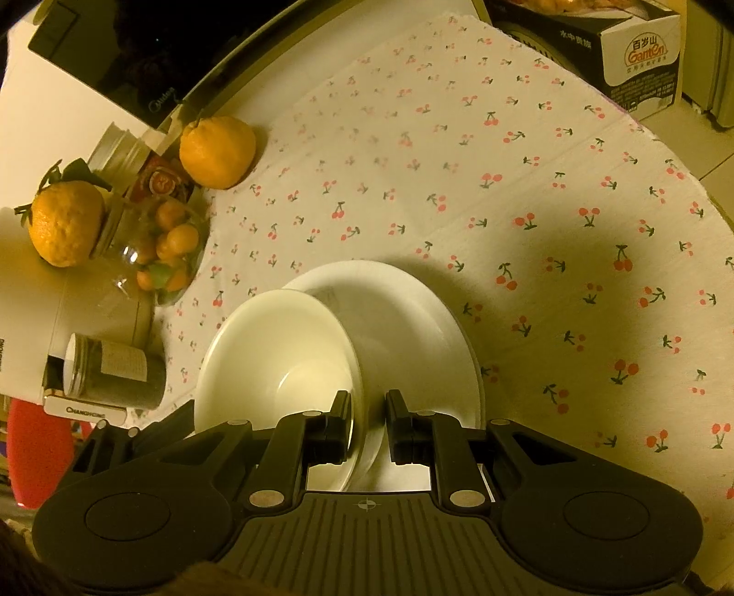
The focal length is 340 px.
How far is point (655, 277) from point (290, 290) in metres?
0.198

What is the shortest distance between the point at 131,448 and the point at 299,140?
33.9cm

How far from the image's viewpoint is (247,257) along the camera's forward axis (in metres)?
0.319

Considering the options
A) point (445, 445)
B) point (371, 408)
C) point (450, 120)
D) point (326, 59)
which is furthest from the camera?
point (326, 59)

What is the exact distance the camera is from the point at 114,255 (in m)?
0.304

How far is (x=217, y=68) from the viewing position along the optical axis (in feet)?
0.931

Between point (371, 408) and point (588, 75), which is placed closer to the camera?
point (371, 408)

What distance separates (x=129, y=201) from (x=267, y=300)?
0.302 meters

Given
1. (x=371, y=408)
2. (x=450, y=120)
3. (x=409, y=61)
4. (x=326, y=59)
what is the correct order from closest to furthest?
(x=371, y=408) → (x=450, y=120) → (x=409, y=61) → (x=326, y=59)

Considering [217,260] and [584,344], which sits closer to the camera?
[584,344]

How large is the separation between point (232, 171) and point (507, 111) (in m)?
0.296

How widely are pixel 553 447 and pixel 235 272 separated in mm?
316

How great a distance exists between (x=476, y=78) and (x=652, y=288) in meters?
0.237

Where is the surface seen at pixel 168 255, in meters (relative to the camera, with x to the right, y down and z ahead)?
(-0.230, -0.070, 0.343)

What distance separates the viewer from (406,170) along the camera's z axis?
0.834 ft

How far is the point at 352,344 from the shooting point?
0.124m

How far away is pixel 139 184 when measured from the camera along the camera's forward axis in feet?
1.109

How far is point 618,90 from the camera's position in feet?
1.160

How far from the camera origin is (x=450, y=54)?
0.274 m

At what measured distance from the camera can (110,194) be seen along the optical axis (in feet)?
0.954

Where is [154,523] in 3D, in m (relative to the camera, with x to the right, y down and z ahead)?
(-0.036, 0.036, 0.042)

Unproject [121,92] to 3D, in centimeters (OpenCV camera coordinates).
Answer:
(-27.9, -25.4, 24.8)

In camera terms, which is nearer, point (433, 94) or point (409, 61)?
point (433, 94)
